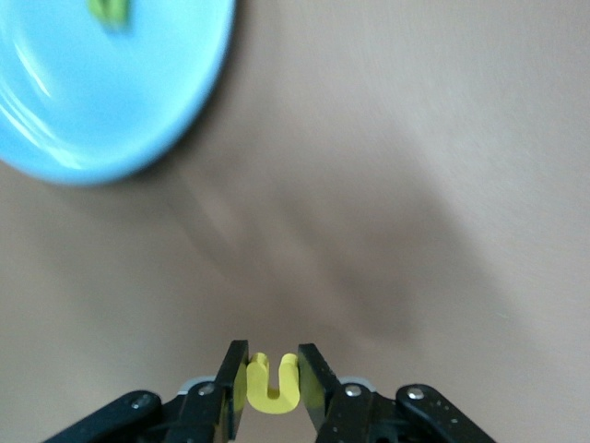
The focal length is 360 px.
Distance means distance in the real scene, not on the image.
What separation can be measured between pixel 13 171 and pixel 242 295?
0.175 metres

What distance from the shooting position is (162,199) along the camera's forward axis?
0.693 feet

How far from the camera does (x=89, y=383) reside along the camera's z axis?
0.250m

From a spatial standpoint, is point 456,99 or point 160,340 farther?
point 160,340

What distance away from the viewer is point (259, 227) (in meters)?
0.200

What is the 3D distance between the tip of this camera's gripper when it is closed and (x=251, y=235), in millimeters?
70

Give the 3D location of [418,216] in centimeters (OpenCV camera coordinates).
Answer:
(6.0, -0.5, 17.9)

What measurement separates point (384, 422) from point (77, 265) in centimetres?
21.8

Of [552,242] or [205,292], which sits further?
[205,292]

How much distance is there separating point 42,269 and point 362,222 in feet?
0.715

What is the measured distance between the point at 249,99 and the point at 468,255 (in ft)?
0.452

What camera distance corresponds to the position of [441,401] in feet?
0.348

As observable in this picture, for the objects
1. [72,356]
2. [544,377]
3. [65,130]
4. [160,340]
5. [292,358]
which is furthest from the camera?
[72,356]

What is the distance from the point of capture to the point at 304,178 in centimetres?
18.9

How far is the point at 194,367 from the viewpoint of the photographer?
0.227 m

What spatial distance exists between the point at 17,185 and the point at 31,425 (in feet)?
0.601

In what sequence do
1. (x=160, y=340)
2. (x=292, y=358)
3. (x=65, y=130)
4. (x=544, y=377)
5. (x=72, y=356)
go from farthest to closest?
(x=72, y=356) > (x=160, y=340) > (x=65, y=130) > (x=544, y=377) > (x=292, y=358)

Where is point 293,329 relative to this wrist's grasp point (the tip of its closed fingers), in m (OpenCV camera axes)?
(0.008, -0.002, 0.042)

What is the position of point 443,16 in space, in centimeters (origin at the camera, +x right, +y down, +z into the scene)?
(6.6, -9.5, 16.1)

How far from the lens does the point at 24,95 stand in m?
0.210

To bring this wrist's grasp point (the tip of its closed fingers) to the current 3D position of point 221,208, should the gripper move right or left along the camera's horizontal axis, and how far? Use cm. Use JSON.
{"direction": "left", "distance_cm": 3.3}

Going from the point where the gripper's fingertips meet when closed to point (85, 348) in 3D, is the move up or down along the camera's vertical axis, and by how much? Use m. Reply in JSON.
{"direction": "down", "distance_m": 0.023}

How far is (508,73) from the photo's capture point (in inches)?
6.25

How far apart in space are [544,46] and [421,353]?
15.6 centimetres

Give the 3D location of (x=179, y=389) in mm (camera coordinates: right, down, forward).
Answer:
(-78, 107, 232)

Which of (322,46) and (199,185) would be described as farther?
(199,185)

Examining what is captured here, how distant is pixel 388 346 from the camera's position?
0.638ft
